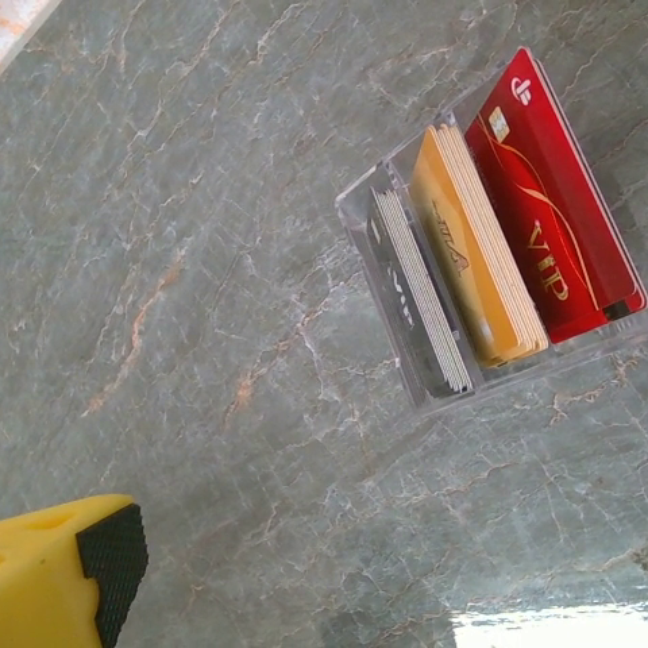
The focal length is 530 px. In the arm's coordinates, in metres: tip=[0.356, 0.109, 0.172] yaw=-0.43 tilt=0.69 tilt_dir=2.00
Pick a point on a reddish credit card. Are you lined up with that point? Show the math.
Reddish credit card: at (578, 273)
Spot straight below the gripper: (591, 392)
Gap right in the picture ≈ 0.008 m (measured in the arm's xy plane; from this camera angle, the point appears left of the landing spot)
Gap up in the picture ≈ 0.048 m
Picture right, in the arm's axes = (cos(yaw), sin(yaw)) = (cos(-0.43), sin(-0.43)) = (0.909, -0.417)
Picture up, in the arm's axes = (-sin(yaw), cos(yaw)) = (0.417, 0.909)
Move = gap right × picture right + gap up × picture up = 0.008 × (0.909, -0.417) + 0.048 × (0.417, 0.909) = (0.027, 0.040) m
Target = tip + move = (0.356, 0.109) + (0.027, 0.040) = (0.383, 0.149) m
Length of the move = √(0.027² + 0.040²) = 0.048 m
Lined up (within 0.02 m)? 0.048 ≥ 0.02, so no
